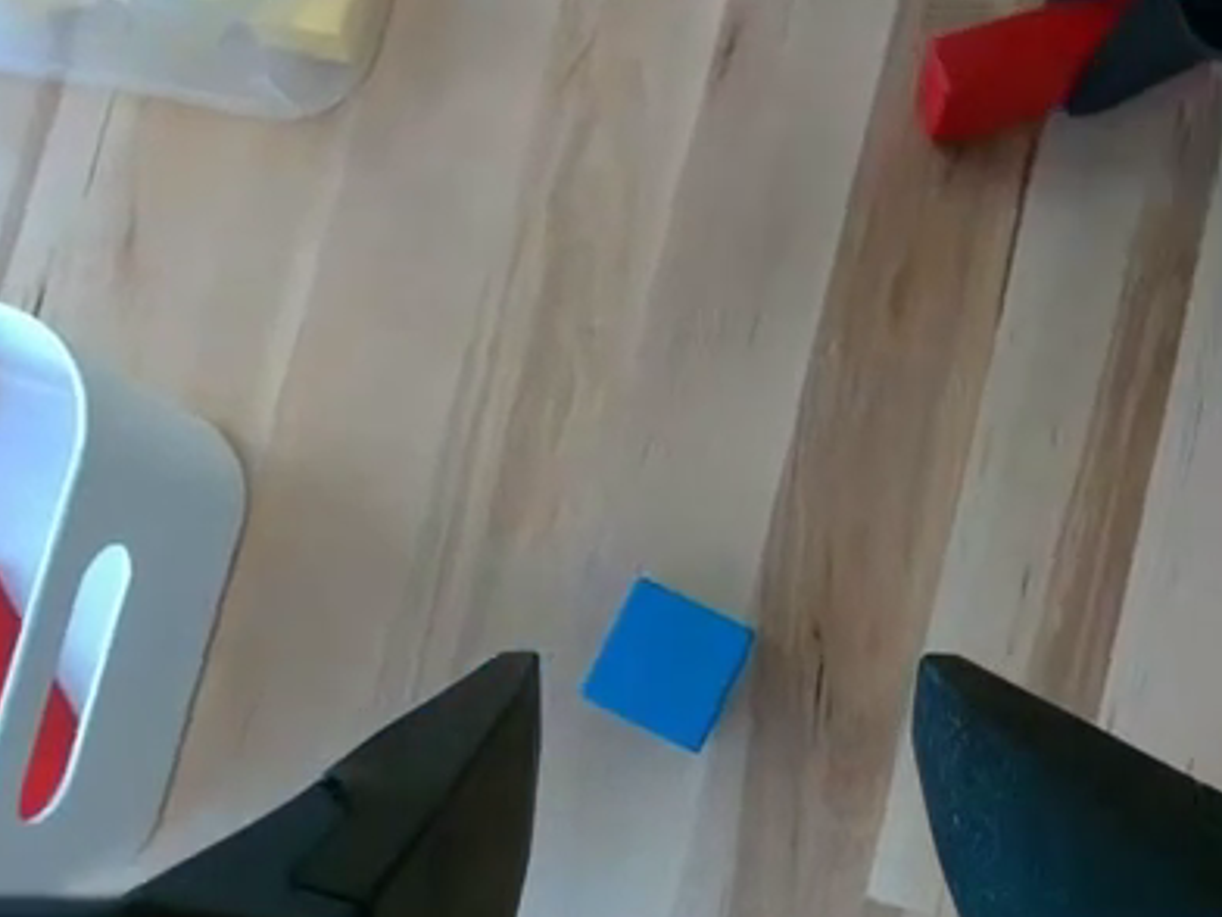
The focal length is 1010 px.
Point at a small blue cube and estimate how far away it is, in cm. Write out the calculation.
Location: (668, 662)
Endpoints: (605, 635), (726, 692)
Size in the image = √((726 − 605)² + (692 − 635)²) = 134 px
Real size ≈ 3.0 cm
Distance = focal length × real size / size in the image = 1010 × 3.0 / 134 = 22.6 cm
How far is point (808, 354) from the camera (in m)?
0.261
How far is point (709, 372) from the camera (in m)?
0.263
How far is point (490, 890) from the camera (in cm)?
8.1
